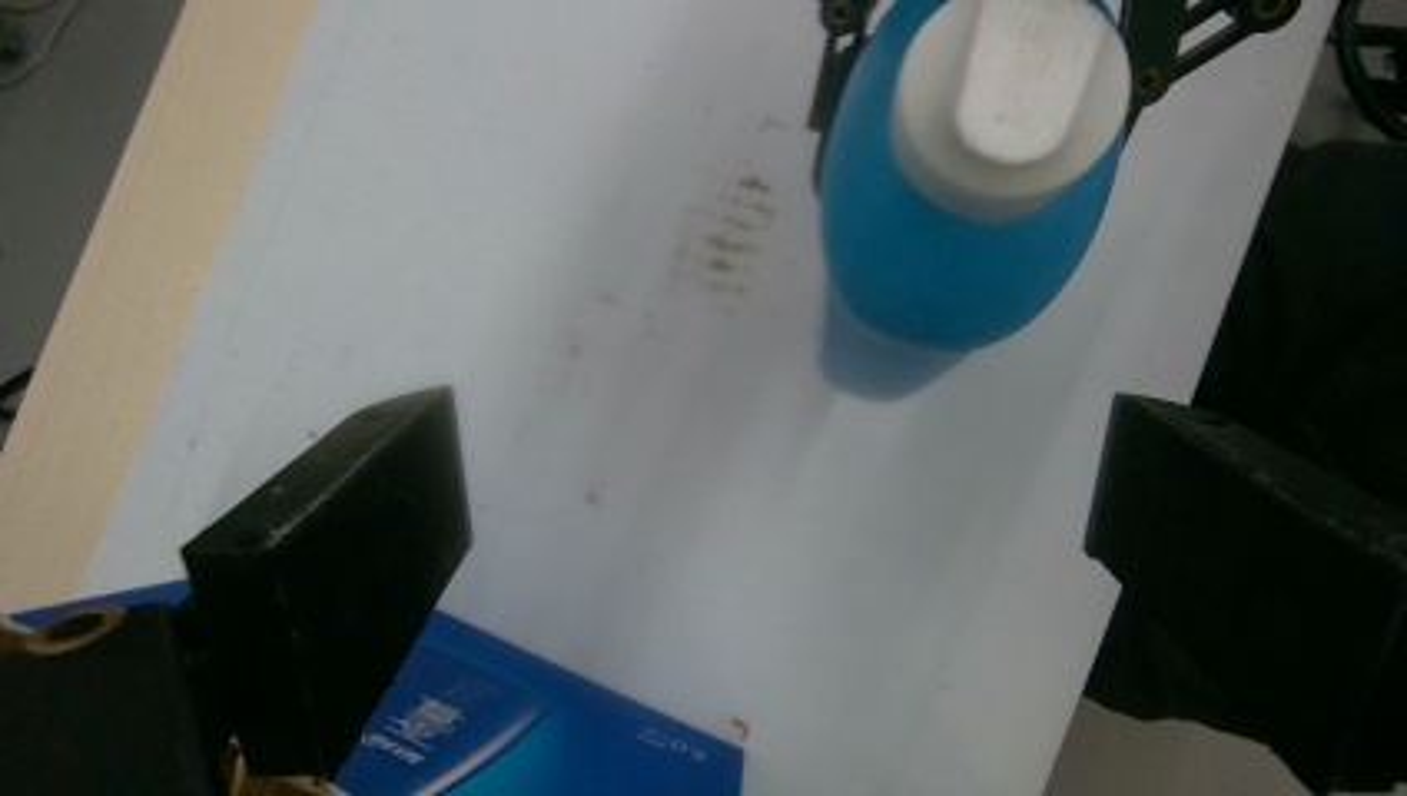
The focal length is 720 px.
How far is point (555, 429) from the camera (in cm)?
37.2
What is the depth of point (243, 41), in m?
0.42
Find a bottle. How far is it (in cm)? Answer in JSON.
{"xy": [970, 164], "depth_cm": 10.3}
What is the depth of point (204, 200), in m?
0.41
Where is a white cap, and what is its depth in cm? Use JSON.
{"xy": [1013, 74], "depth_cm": 9.7}
